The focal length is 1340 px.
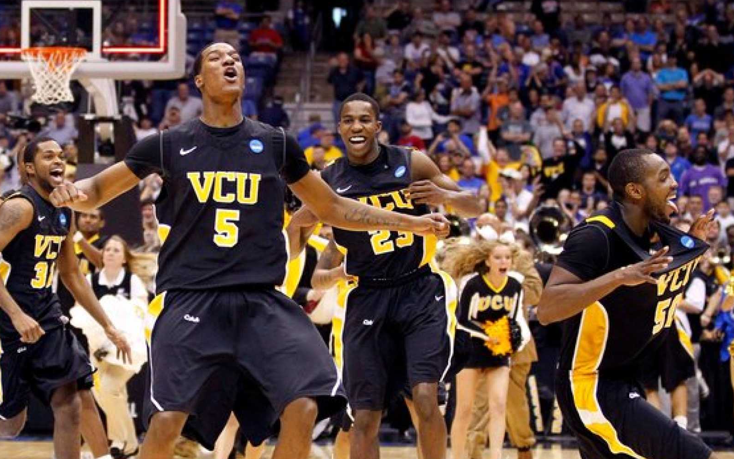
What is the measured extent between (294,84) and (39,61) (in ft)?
36.2

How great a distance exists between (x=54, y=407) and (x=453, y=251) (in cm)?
408

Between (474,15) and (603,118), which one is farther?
(474,15)

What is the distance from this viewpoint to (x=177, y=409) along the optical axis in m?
5.59

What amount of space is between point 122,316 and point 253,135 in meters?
5.73

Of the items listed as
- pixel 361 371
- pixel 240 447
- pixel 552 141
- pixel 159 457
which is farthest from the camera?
pixel 552 141

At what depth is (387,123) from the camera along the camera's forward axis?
19.7m

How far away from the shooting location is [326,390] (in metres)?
5.60

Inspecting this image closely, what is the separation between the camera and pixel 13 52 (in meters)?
12.7

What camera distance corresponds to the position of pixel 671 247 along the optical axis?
5.94 metres

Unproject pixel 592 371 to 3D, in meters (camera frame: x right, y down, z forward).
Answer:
(1.01, 0.64, 6.01)

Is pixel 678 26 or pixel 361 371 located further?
pixel 678 26

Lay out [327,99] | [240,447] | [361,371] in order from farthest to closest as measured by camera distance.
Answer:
[327,99] > [240,447] > [361,371]

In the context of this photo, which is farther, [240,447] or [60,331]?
[240,447]

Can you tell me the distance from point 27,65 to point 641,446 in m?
8.29

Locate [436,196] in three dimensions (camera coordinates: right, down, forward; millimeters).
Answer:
(360, -169, 6970)

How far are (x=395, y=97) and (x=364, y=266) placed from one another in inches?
500

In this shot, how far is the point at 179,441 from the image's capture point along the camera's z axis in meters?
11.6

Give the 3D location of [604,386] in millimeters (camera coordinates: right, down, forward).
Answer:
(1058, 698, 5983)

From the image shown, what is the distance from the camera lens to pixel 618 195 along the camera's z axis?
6112 millimetres

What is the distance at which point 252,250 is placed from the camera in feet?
18.7

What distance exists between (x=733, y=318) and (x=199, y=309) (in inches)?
320

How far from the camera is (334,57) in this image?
76.5ft
